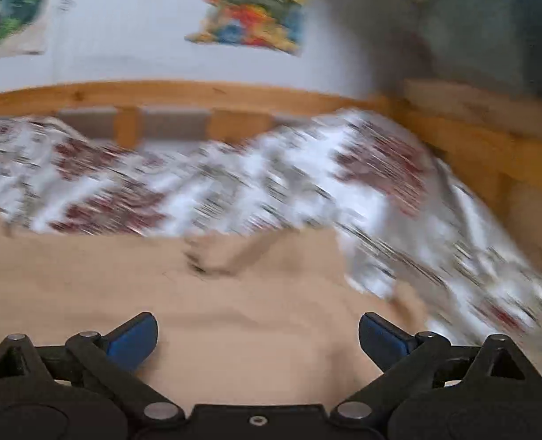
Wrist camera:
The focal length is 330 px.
Prompt: Estimate the distance that separates the surface at (264, 358) and the surface at (376, 105). Reply in plain English.
Response: The estimated distance from the surface at (376, 105) to the surface at (264, 358) is 57.7 centimetres.

Prompt: Is the surface at (62, 227) nearer the camera than the surface at (264, 358), or is it the reverse? Reply in plain English.
Response: Comparing how far the surface at (62, 227) and the surface at (264, 358) are from the camera, the nearer is the surface at (264, 358).

Prompt: camera to the surface at (376, 105) distance pls
Reply in plain English.
Response: The surface at (376, 105) appears at a camera distance of 62.9 centimetres.

Prompt: The surface at (279, 370) or the surface at (392, 147), which one's closer? Reply in plain English.
Response: Of the surface at (392, 147) and the surface at (279, 370), the lower depth value goes to the surface at (279, 370).

Prompt: So how far away from us is the surface at (298, 373) in this picture? Reply in plain English.
Response: The distance between the lens and the surface at (298, 373) is 20.3 centimetres.

Prompt: What depth would a depth sensor at the camera report for the surface at (445, 326)? Reply in plain English.
Response: The depth of the surface at (445, 326) is 21.5 centimetres.

Prompt: If you stretched a string from the surface at (279, 370) straight to the surface at (298, 373), how long would it be? Reply in plain English.
Response: As the crow flies, the surface at (279, 370) to the surface at (298, 373) is 1.3 centimetres.

